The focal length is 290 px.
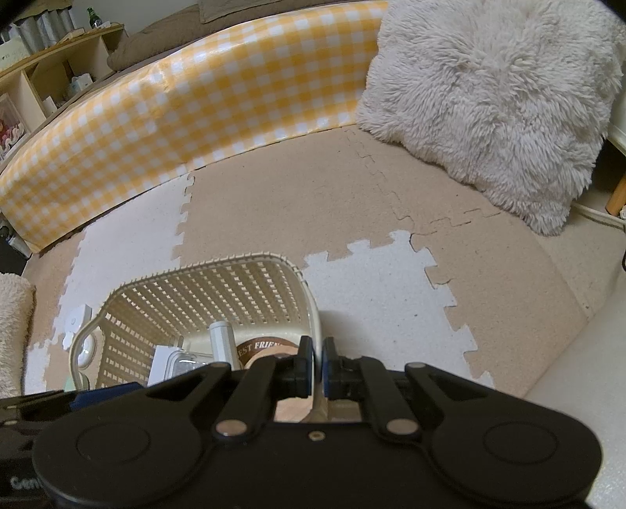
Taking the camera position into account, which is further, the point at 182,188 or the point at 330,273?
the point at 182,188

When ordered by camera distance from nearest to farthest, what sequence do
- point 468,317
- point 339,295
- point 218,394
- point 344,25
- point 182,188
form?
point 218,394
point 468,317
point 339,295
point 344,25
point 182,188

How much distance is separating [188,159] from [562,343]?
0.604 meters

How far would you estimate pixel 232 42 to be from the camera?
0.314 metres

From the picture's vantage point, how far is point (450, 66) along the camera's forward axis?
0.789 feet

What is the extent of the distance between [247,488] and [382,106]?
1.473 ft

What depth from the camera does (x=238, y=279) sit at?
0.702 feet

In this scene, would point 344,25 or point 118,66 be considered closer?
point 344,25

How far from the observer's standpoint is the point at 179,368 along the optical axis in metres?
0.231

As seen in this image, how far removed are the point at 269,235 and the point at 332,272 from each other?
0.323ft

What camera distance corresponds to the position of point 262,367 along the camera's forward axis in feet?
0.284

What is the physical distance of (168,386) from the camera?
6.8cm

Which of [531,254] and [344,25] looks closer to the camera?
[531,254]

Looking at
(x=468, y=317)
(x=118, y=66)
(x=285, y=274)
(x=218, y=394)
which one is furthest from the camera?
(x=118, y=66)

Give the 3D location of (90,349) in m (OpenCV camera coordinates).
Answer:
(-0.303, 0.102, 0.288)

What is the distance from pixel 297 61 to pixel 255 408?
1.505ft

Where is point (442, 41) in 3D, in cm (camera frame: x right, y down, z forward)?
(13.8, -25.8, 22.9)

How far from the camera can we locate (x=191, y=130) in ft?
1.360

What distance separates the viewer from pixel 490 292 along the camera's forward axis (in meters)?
0.248

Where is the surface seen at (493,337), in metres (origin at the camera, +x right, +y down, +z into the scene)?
(0.154, 0.059, 0.222)

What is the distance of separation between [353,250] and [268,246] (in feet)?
0.322

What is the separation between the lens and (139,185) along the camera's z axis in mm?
471

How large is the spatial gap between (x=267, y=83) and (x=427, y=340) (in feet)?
1.371
